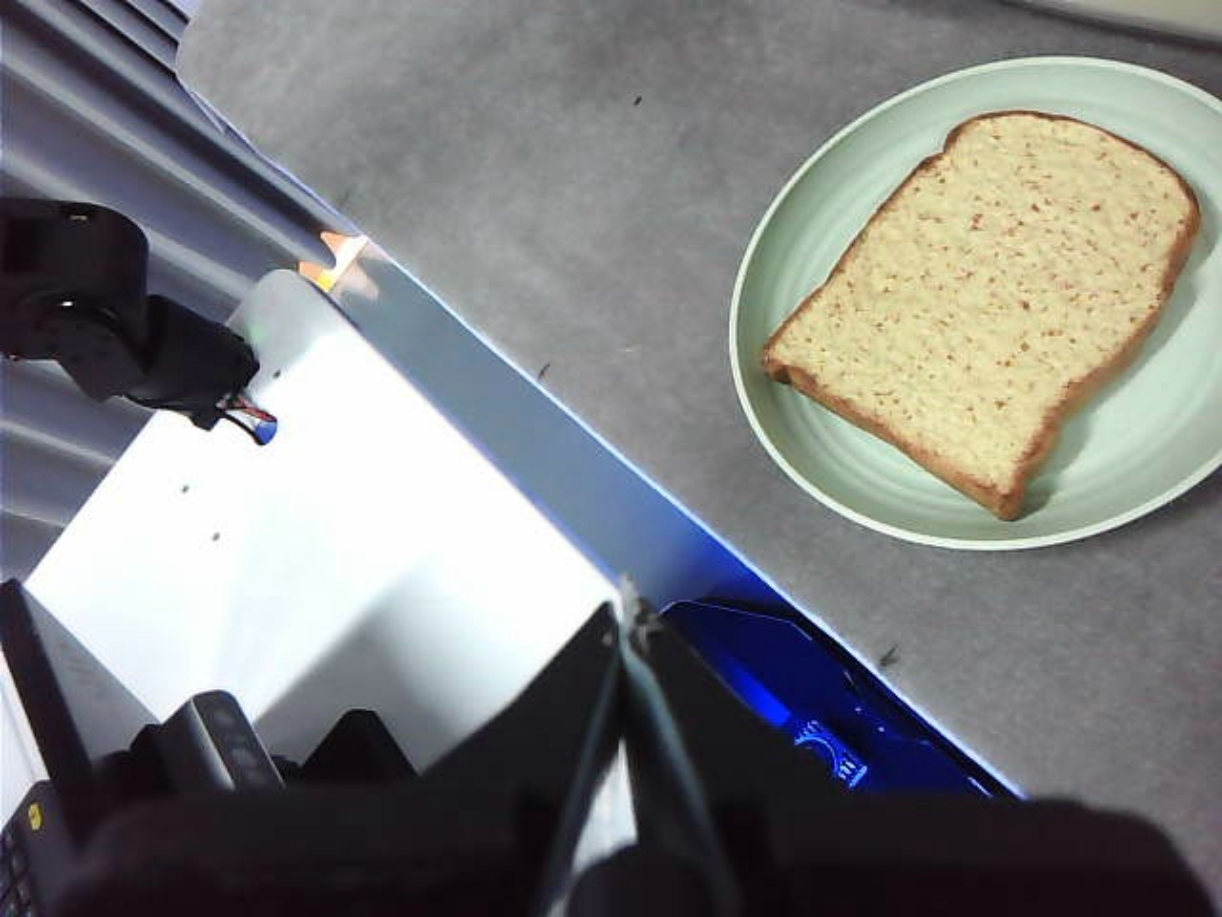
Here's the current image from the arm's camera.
If you read the photo like a line of English text, does the plate at 1142,440 come before or after the middle?
after
In standard image coordinates, is the x value of the plate at 1142,440 greater than half the image width?
yes
